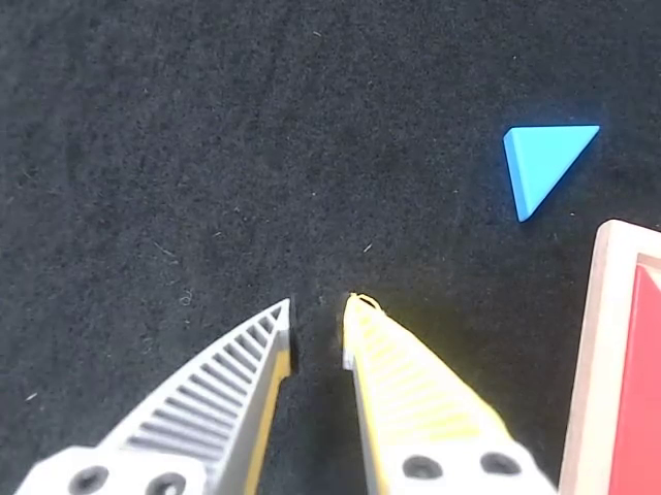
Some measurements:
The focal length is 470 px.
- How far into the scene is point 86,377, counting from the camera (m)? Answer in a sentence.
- The camera sees point 86,377 at a depth of 0.148 metres.
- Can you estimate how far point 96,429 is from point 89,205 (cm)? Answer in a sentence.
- The distance from point 89,205 to point 96,429 is 7.4 centimetres.
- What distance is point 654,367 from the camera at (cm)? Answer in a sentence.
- The camera sees point 654,367 at a depth of 14.7 centimetres.
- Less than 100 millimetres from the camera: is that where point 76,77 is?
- no
